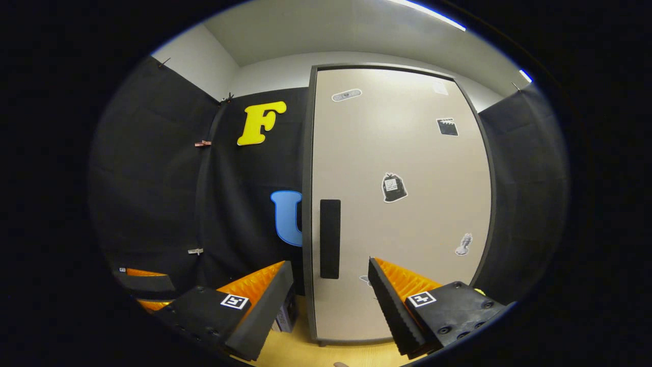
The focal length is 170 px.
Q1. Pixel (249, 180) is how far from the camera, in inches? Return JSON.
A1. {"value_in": 31.7}

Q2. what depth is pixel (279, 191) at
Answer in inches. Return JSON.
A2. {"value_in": 30.6}

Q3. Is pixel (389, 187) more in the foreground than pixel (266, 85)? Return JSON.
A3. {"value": true}

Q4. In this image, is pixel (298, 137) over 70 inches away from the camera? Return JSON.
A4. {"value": false}

